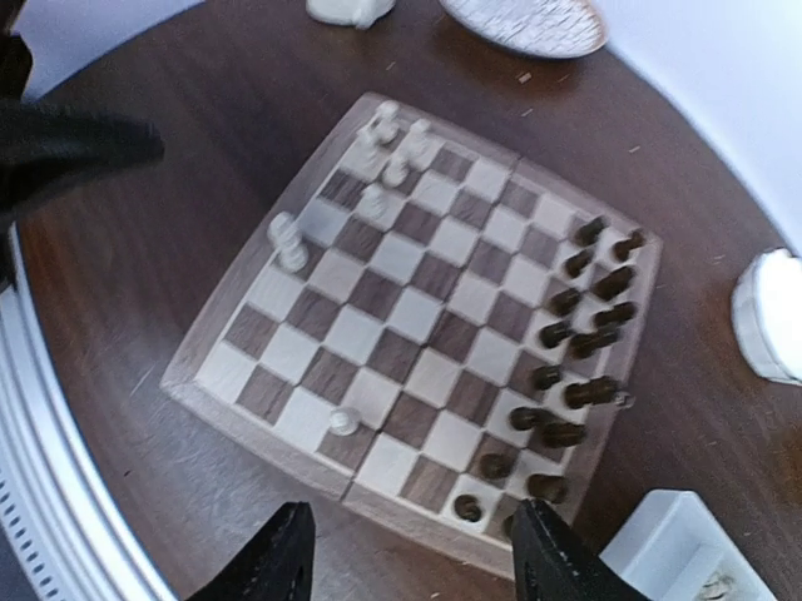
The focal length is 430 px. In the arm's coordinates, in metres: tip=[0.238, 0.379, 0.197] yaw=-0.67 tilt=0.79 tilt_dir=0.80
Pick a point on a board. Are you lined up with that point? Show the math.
Board: at (410, 318)
Spot straight below the gripper: (389, 483)
Gap right in the image: about 0.014 m
Gap up in the image: about 0.105 m
Image right, in the arm's axes = (cos(yaw), sin(yaw)) = (cos(-0.67), sin(-0.67)) = (0.784, -0.621)
Image up, in the arm's axes = (-sin(yaw), cos(yaw)) = (0.621, 0.784)
Move = gap right * image right + gap up * image up = 0.014 * (0.784, -0.621) + 0.105 * (0.621, 0.784) = (0.076, 0.074) m
New position = tip + move = (0.238, 0.379) + (0.076, 0.074) = (0.314, 0.453) m
Distance to move = sqrt(0.076^2 + 0.074^2) = 0.106 m
Lined up (within 0.02 m)? 0.106 >= 0.02, so no
